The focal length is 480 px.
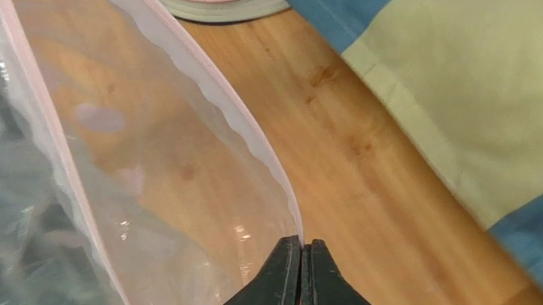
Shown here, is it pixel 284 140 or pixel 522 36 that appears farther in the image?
pixel 284 140

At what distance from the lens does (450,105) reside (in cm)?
37.5

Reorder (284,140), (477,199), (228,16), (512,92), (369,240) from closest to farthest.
(512,92) < (477,199) < (369,240) < (284,140) < (228,16)

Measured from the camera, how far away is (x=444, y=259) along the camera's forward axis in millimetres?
419

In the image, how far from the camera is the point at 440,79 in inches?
14.92

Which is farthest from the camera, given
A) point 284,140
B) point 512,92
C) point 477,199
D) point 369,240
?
point 284,140

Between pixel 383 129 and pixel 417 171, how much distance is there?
0.054 m

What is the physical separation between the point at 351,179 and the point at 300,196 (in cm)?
5.2

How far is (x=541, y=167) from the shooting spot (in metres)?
0.323

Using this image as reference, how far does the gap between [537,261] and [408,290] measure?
110 millimetres

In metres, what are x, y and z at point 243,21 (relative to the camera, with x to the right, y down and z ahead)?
(-0.030, -0.143, 0.547)

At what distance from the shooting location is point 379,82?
1.371 ft

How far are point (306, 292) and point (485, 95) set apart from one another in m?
0.300

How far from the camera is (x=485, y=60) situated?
34.9 centimetres

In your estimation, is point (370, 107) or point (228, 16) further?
point (228, 16)

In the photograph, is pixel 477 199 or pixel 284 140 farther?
pixel 284 140

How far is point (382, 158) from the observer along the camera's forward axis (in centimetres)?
46.5

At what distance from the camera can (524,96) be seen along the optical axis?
329 millimetres

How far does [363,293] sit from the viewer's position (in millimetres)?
414

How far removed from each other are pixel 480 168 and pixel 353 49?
15.0 centimetres

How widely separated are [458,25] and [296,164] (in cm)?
19.1

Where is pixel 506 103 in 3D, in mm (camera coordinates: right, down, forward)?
(169, -35, 338)

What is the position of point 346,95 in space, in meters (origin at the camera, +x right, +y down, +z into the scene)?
(0.077, -0.057, 0.497)
